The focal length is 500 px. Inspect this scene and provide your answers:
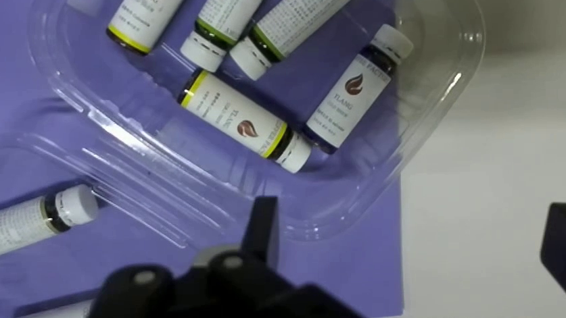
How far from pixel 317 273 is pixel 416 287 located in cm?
7.1

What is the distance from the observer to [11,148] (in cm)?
29.7

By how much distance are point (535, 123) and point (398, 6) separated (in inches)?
4.69

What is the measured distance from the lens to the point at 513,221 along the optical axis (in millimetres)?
329

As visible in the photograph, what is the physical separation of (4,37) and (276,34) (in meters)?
0.147

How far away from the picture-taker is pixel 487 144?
0.313 m

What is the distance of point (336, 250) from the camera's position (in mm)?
327

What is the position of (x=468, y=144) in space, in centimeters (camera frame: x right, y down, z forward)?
(12.0, -1.0, 31.2)

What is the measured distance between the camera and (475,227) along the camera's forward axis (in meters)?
0.329

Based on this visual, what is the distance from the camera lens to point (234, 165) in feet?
1.002

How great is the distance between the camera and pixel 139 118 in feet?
0.971

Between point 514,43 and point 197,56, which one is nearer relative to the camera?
point 197,56

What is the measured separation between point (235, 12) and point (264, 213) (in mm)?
151

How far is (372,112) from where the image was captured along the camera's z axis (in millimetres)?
303

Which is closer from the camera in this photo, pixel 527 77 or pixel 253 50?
pixel 253 50

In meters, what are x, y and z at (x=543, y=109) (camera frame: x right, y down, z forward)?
(0.168, -0.032, 0.308)

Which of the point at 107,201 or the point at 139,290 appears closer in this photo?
the point at 139,290
